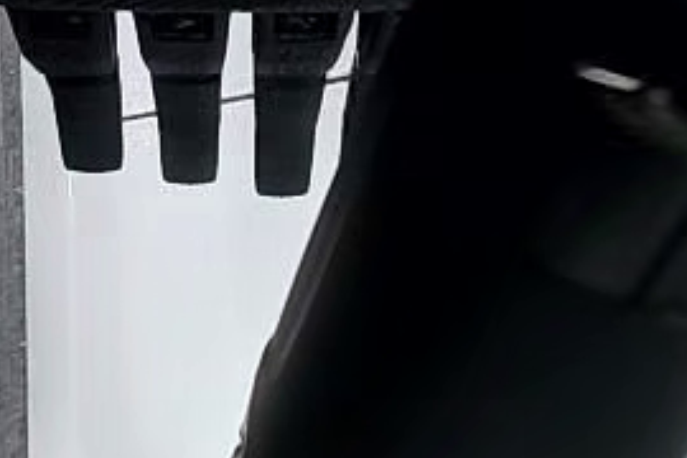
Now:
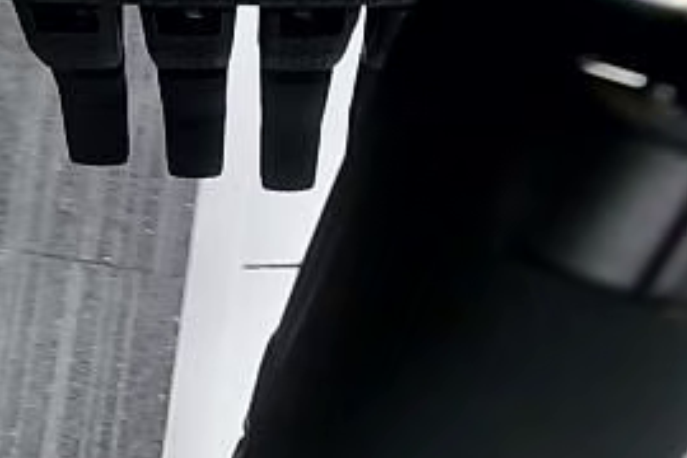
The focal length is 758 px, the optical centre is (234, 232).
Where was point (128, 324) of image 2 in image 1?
out of view
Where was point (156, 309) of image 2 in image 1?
out of view
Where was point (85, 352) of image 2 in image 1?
out of view
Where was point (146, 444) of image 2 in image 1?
[8, 314]
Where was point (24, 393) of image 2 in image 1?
out of view
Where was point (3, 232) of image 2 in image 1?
out of view
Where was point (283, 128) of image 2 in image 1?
on the gripper
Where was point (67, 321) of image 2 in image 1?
out of view
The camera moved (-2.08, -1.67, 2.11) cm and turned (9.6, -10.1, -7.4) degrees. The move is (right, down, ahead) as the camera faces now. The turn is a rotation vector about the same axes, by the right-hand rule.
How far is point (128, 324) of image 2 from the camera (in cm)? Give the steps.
Match in image 1: out of view, so can't triangulate
Estimated depth ≈ 66.7 cm
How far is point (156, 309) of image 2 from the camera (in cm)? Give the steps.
Match in image 1: out of view, so can't triangulate
Estimated depth ≈ 67.9 cm
